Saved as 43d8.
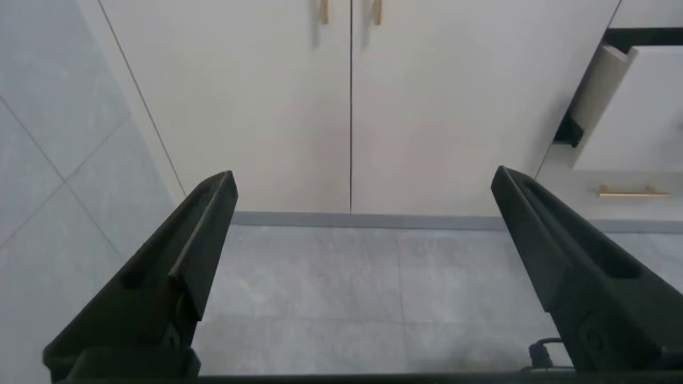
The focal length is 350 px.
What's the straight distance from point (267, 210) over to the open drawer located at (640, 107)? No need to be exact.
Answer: approximately 798 mm
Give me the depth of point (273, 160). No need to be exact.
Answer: approximately 796 mm
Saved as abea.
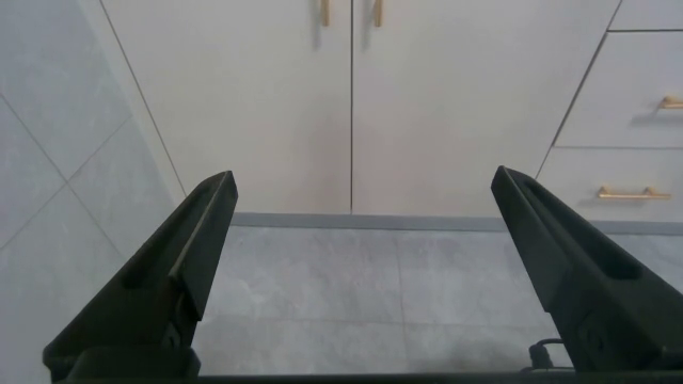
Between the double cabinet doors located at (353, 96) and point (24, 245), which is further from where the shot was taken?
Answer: the double cabinet doors located at (353, 96)
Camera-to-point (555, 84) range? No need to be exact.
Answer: approximately 634 mm
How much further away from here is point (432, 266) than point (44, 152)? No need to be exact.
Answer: approximately 419 mm
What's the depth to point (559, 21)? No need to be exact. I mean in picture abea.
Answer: approximately 559 mm
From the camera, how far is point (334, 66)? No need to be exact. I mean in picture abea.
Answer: approximately 633 mm
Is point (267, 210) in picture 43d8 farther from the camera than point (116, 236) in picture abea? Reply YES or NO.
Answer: YES
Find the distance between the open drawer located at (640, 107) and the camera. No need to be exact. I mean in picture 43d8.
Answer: approximately 575 mm
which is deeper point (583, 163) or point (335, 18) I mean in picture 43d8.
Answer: point (583, 163)
